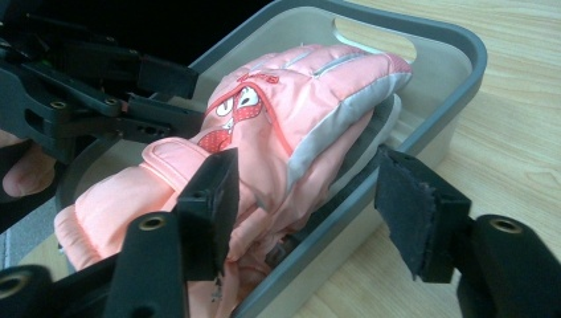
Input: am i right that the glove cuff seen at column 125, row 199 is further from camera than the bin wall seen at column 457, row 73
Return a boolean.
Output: False
